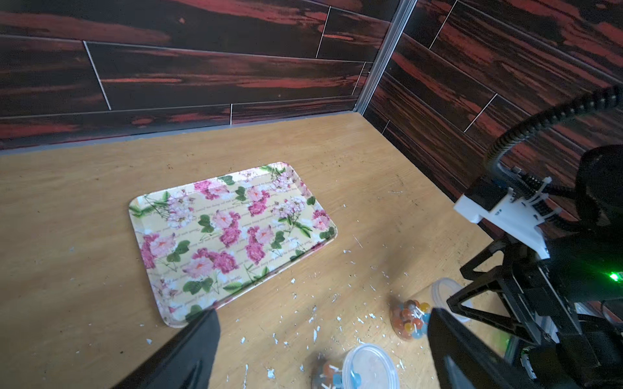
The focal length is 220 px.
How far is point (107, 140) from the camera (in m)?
0.396
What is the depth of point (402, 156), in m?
0.724
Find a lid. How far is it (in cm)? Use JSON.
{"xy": [368, 370], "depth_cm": 21.6}
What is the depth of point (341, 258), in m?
0.411
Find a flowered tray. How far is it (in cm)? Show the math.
Location: (224, 231)
Endpoints: (201, 181), (256, 285)
Size in pixels = √((256 - 201)² + (285 - 181)²) = 118 px
Actual size ≈ 20.4 cm
Depth = focal length · actual size / size in pixels = 220 · 20.4 / 118 = 38.0 cm
